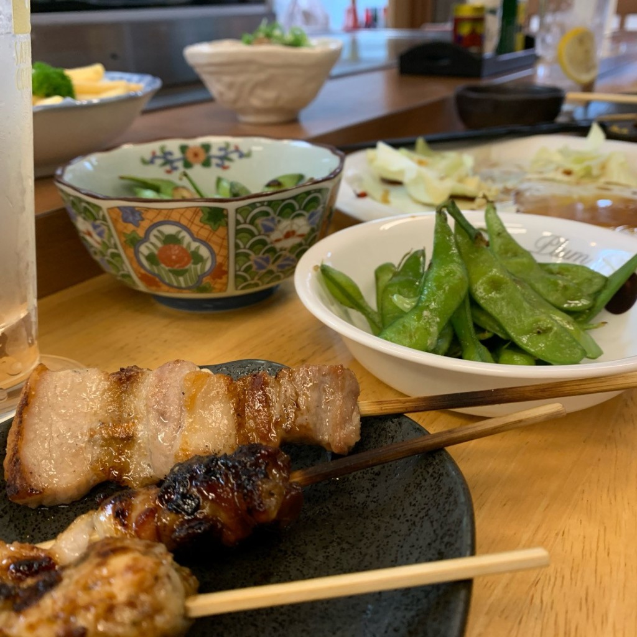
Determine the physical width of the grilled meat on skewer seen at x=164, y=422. I'd put it at 3.0 cm.
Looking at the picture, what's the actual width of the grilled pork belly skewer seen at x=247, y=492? It measures about 2.1 cm.
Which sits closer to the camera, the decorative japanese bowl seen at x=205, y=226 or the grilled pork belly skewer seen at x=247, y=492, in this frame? The grilled pork belly skewer is closer.
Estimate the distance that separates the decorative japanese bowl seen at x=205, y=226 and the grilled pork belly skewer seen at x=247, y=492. My estimate is 13.2 cm.
